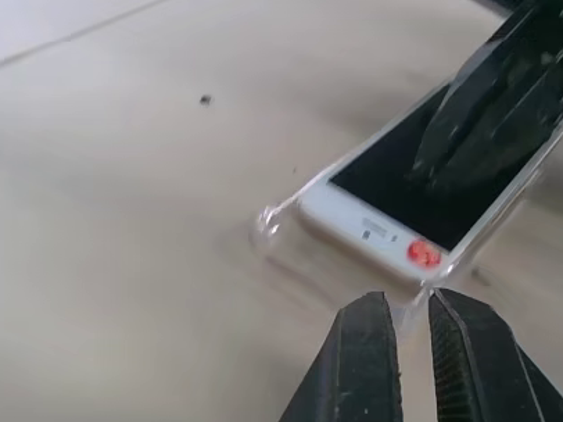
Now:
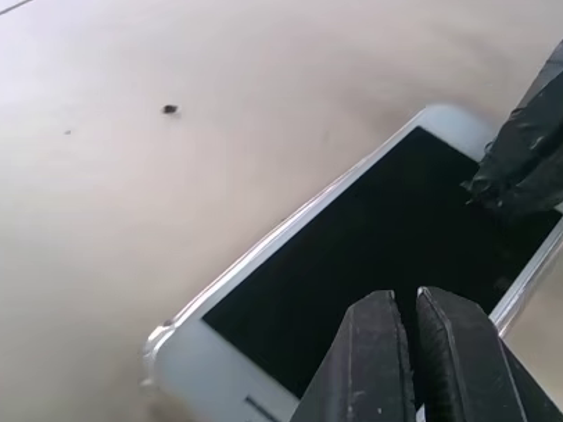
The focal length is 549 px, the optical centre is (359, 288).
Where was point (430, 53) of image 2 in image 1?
[390, 65]
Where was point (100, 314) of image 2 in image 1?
[165, 204]
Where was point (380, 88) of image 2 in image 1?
[354, 85]
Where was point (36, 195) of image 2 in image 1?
[109, 138]
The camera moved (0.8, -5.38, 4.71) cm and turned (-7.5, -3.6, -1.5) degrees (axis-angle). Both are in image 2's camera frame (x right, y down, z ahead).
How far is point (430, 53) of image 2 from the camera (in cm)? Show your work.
Match in image 1: (390, 65)
Lens distortion: small
With the camera's turn undone = (390, 65) rotated by (7.5, 3.6, 1.5) degrees = (435, -24)
Disparity in y = -24 - 53 = -77 px
Pixels from centre = -24 - 288 = -312 px
Depth = (focal length * move down - pixels from centre * move ahead) / disparity = (549 * (-5.38) - (-312) * 4.71) / (-77) = (-2953.62 - (-1469.52)) / (-77) = -1484.1 / (-77) = 19.3 cm
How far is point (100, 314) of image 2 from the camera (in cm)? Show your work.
Match in image 1: (165, 204)
Lens distortion: small
With the camera's turn undone = (165, 204) rotated by (7.5, 3.6, 1.5) degrees = (201, 126)
Disparity in y = 126 - 314 = -188 px
Pixels from centre = 126 - 288 = -162 px
Depth = (focal length * move down - pixels from centre * move ahead) / disparity = (549 * (-5.38) - (-162) * 4.71) / (-188) = (-2953.62 - (-763.02)) / (-188) = -2190.6 / (-188) = 11.7 cm
